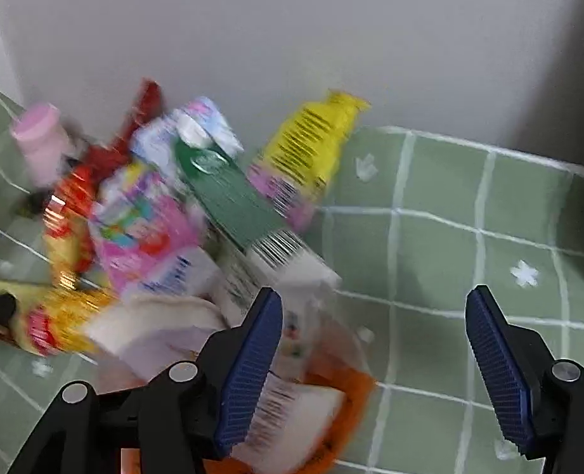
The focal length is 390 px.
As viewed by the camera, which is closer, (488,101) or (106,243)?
(488,101)

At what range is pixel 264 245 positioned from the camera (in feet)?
0.559

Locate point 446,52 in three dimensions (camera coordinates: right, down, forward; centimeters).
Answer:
(8.2, -10.2, 18.7)

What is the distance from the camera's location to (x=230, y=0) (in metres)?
0.207

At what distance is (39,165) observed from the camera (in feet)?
0.967

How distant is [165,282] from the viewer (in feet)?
0.646

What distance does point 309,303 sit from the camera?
0.155 m

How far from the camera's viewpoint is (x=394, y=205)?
0.194 meters

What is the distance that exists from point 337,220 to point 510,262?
97 mm

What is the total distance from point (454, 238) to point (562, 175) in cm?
7.0

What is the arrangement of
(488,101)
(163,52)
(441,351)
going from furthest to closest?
(163,52) > (488,101) > (441,351)

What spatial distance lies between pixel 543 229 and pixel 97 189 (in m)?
0.295

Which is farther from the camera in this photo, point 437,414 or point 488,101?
point 488,101

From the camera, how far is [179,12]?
0.734 feet

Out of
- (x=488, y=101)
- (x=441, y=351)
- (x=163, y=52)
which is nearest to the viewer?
(x=441, y=351)

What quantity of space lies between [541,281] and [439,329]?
0.056 metres

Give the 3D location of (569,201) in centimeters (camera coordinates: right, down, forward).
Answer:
(14.5, -1.6, 16.9)

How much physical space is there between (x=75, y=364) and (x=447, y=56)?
29.4 cm

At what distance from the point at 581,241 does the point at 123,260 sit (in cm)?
25.6

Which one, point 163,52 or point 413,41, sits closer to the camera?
point 413,41

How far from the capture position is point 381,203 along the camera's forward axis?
199mm

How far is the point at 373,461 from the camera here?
176 millimetres

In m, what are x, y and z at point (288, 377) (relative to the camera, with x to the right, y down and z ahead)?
(-0.003, 0.061, 0.165)
